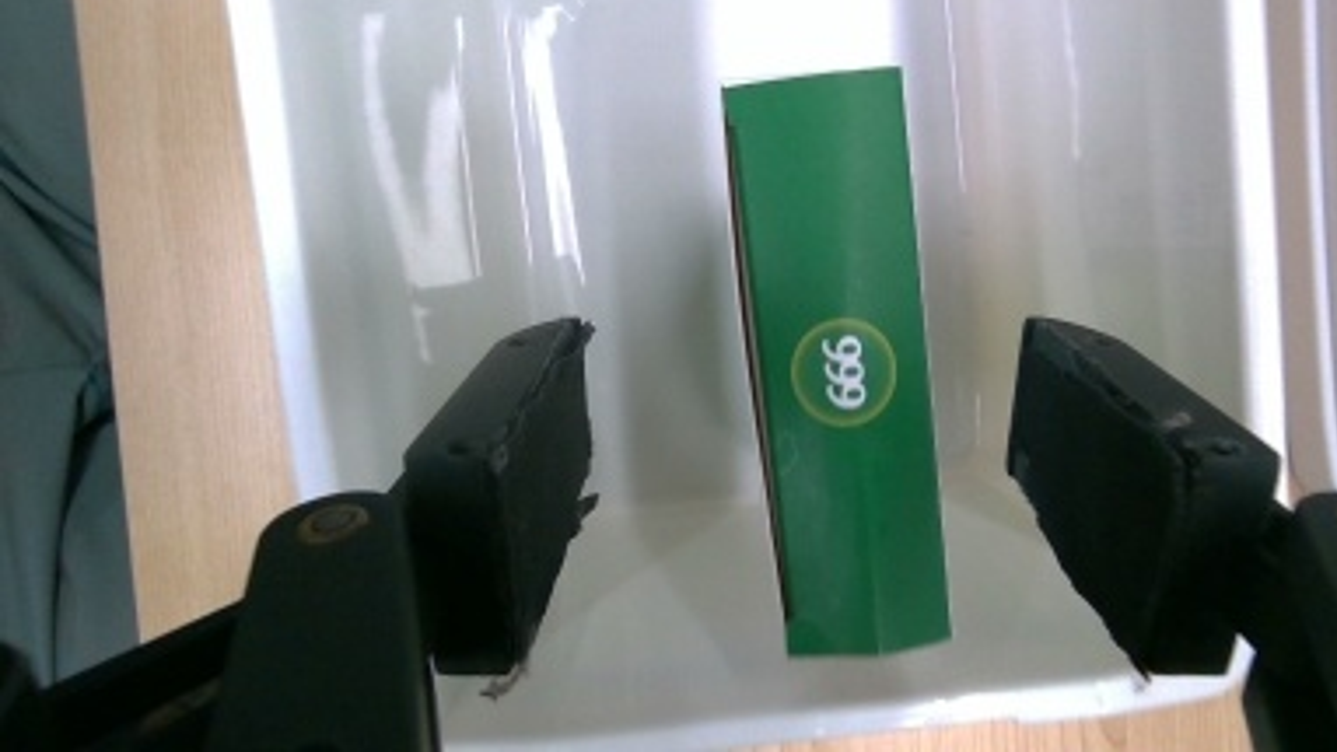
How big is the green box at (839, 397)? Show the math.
True span: about 9.0 cm
Opposite edges: (811, 78), (862, 653)
Span in pixels = sqrt((862 - 811)^2 + (653 - 78)^2) = 577 px
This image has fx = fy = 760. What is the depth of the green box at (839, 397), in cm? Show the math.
Distance from the camera = focal length * true span / span in pixels = 760 * 9.0 / 577 = 11.9 cm
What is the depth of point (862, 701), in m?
0.149
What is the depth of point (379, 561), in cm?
6.1
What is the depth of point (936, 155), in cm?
25.4
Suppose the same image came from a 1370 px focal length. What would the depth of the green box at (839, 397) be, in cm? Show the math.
Distance from the camera = focal length * true span / span in pixels = 1370 * 9.0 / 577 = 21.4 cm
